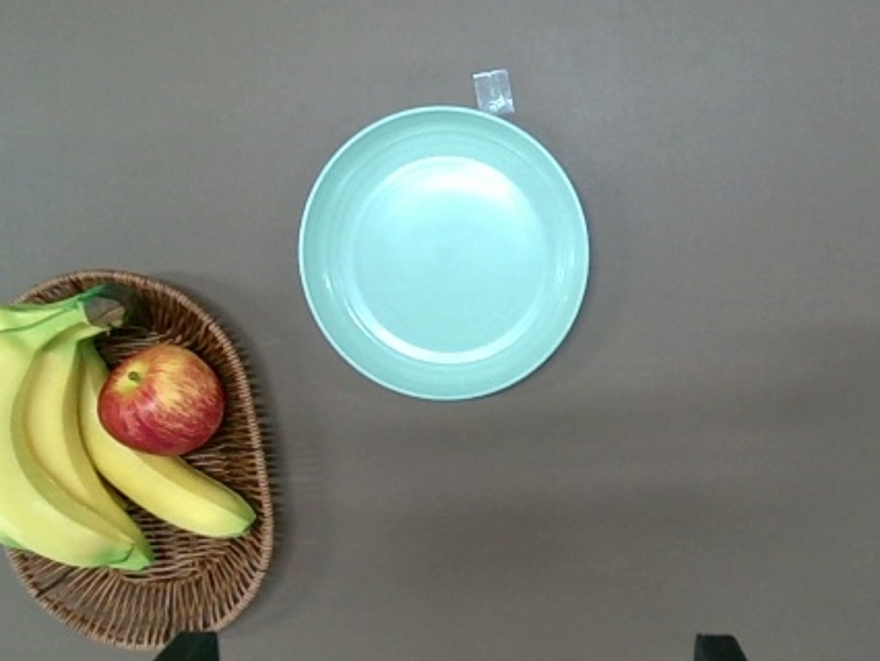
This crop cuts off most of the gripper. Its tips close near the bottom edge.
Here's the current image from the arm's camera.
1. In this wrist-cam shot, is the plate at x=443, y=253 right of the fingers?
no
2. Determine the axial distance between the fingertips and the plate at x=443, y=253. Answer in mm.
402mm
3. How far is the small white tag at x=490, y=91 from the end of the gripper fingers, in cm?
44.5cm
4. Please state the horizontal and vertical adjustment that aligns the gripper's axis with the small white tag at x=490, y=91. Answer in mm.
left 4mm; up 202mm
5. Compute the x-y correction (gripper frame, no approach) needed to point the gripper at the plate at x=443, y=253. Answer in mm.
left 37mm; up 93mm
